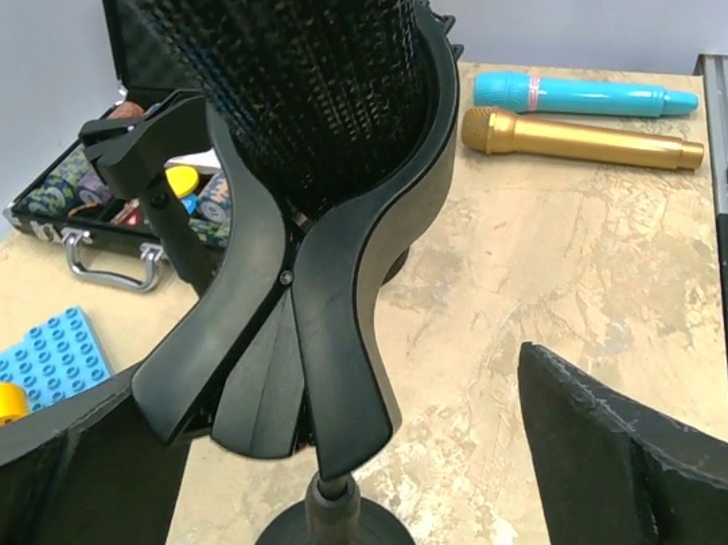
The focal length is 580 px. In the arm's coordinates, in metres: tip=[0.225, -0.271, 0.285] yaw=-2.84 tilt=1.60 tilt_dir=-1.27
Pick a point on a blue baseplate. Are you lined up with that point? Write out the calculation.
Blue baseplate: pixel (55, 365)
Where the gripper would land, going straight down: (359, 358)
Offset right in the image ≈ -0.304 m
Offset up in the image ≈ 0.180 m
Image right, in the arm's axes = (cos(yaw), sin(yaw)) = (cos(-2.84), sin(-2.84)) = (-0.955, -0.297)
Image up, in the arm's axes = (-sin(yaw), cos(yaw)) = (0.297, -0.955)
Move = offset right × image right + offset up × image up = -0.304 × (-0.955, -0.297) + 0.180 × (0.297, -0.955) = (0.344, -0.082) m
New position = tip + move = (0.225, -0.271) + (0.344, -0.082) = (0.569, -0.353) m
Distance to move = √(0.344² + (-0.082)²) = 0.354 m
Lined up (within 0.02 m)? 0.354 ≥ 0.02, so no
